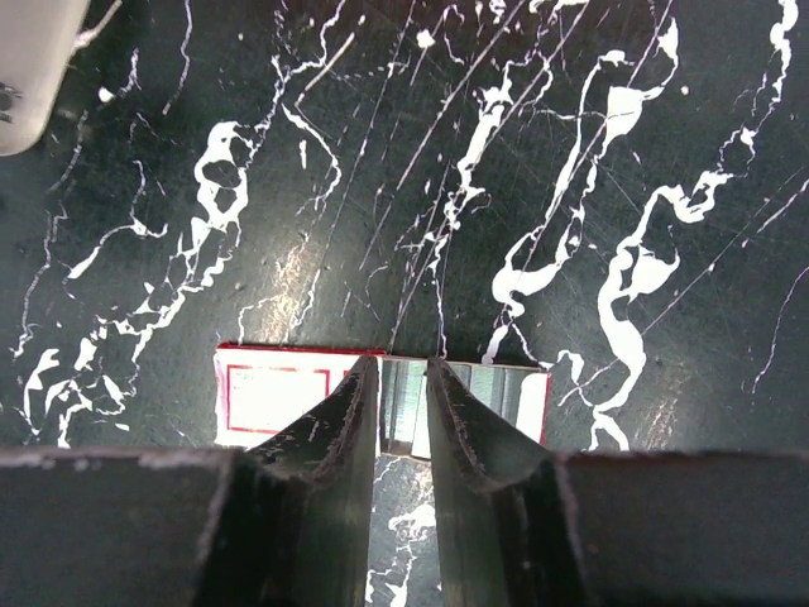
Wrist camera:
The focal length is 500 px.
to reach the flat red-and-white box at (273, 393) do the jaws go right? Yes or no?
No.
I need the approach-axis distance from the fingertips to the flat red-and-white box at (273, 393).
0.019 m.
